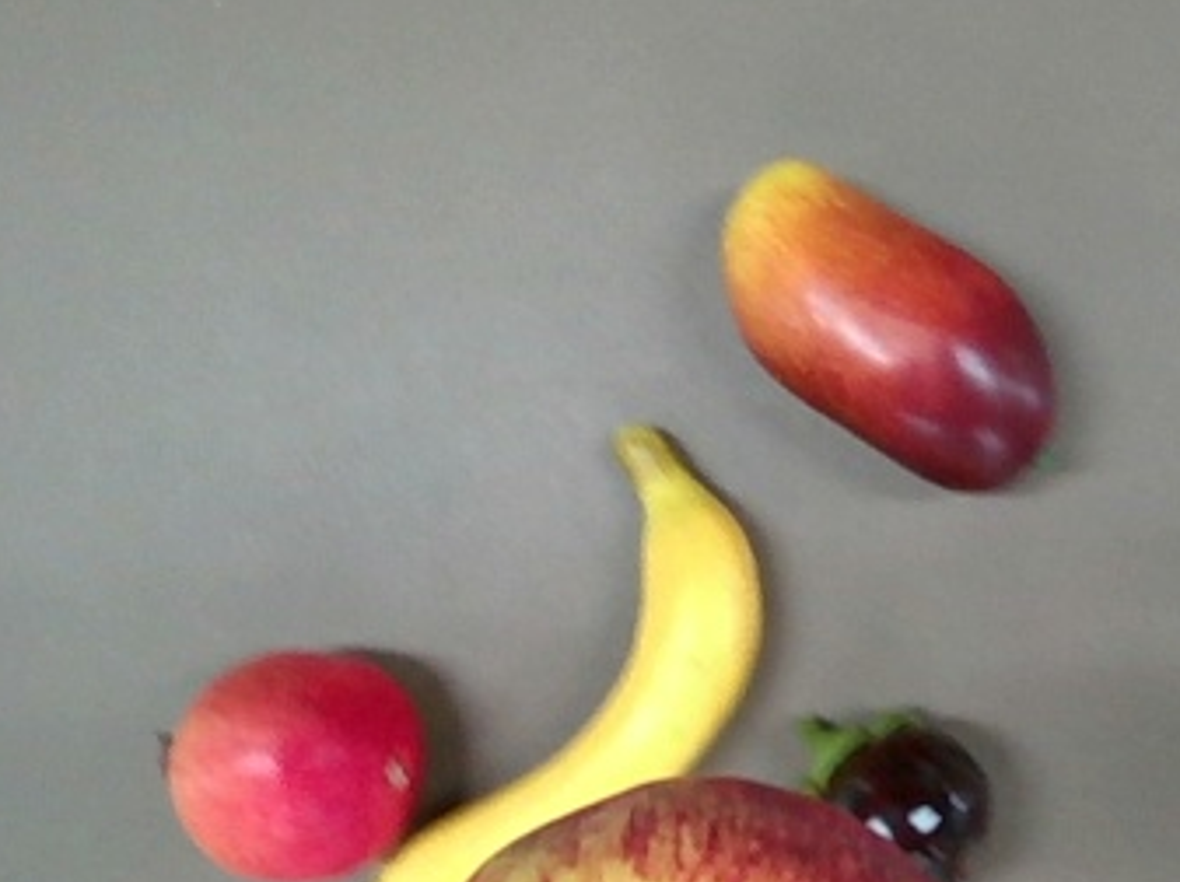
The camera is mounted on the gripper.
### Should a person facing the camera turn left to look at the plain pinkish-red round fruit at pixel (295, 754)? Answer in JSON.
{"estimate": "no"}

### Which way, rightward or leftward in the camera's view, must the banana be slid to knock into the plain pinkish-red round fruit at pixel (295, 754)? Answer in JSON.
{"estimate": "leftward"}

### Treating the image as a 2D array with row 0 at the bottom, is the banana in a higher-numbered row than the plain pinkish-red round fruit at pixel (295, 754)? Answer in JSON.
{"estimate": "yes"}

